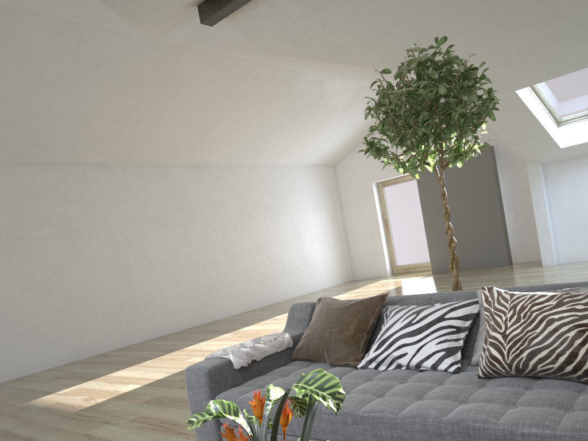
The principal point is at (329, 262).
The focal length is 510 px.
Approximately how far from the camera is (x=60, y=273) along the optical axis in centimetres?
708

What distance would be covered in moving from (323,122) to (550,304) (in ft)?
27.8

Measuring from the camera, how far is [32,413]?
4.47 meters

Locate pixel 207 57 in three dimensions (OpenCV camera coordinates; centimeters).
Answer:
(-158, -266, 660)

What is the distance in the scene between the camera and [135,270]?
7.94 meters

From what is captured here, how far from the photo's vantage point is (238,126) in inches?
335

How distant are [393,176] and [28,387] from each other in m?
7.90

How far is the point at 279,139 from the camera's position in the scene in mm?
9584

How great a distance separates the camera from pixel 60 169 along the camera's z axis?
7.23 m

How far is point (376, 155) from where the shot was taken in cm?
291

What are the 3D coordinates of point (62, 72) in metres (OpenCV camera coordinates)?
(-3.00, -2.14, 5.74)

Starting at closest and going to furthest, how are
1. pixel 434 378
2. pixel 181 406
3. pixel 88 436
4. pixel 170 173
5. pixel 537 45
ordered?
pixel 434 378 → pixel 88 436 → pixel 181 406 → pixel 537 45 → pixel 170 173

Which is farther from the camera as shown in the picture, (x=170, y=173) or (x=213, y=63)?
(x=170, y=173)

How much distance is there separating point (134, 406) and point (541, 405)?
3.43m

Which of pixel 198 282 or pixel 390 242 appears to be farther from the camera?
pixel 390 242

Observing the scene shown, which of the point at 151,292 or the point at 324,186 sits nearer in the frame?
the point at 151,292

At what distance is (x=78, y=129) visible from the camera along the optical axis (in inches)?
265

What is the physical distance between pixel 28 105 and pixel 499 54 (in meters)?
5.46

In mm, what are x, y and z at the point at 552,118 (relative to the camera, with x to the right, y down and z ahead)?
(3295, -2141, 7537)

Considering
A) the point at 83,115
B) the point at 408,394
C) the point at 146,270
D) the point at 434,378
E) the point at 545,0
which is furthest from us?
the point at 146,270

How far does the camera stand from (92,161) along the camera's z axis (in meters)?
7.51

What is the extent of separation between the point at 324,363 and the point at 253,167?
26.0ft

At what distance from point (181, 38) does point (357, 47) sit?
203 cm
